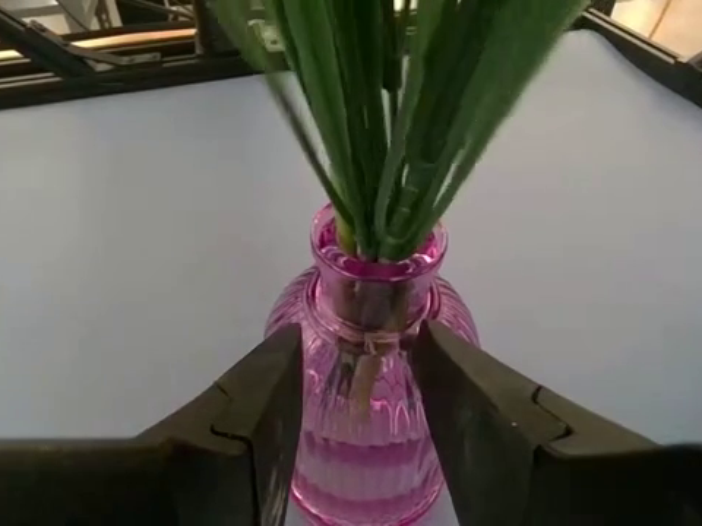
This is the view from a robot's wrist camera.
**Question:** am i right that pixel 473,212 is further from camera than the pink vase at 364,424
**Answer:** Yes.

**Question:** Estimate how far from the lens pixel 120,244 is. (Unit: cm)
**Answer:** ~28.2 cm.

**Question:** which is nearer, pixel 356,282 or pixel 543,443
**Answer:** Pixel 543,443.

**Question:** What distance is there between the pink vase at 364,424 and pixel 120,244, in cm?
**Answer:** ~22.2 cm.

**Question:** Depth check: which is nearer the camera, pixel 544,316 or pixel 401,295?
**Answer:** Pixel 401,295.

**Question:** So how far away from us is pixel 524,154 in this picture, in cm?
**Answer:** ~35.5 cm.

